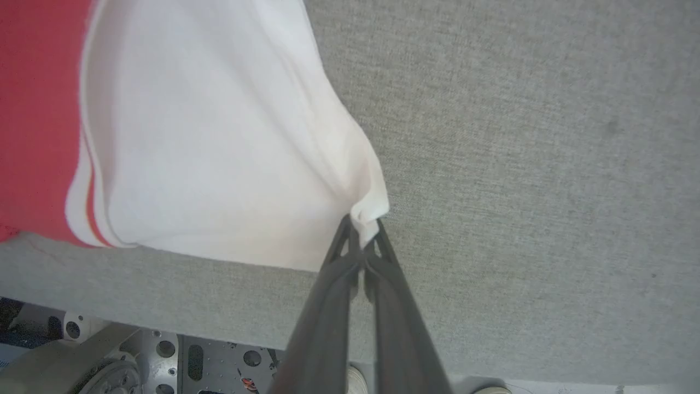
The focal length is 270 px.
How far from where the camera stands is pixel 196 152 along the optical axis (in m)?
0.117

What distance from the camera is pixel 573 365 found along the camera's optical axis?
147mm

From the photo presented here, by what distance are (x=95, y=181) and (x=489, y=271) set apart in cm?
18.6

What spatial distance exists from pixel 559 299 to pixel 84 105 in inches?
9.42

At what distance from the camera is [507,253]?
5.06 inches

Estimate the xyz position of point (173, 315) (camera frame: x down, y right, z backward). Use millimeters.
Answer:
(60, -88, -133)

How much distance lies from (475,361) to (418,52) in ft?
0.508

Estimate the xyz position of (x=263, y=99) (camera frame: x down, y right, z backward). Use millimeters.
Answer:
(-40, -36, -112)

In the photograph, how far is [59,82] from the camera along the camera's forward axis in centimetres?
10.8

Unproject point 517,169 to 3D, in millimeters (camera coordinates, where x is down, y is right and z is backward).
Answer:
(-12, 74, -120)

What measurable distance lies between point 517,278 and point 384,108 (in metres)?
0.105

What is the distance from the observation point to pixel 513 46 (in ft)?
0.357

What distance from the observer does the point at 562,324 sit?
0.459 feet

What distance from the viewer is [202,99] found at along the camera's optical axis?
112 mm

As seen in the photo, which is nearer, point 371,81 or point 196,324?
point 371,81

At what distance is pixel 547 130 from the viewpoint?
4.59 inches

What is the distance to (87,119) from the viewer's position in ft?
0.365

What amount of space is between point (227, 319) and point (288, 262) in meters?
0.044

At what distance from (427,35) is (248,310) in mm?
147

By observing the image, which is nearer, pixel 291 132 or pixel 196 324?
pixel 291 132
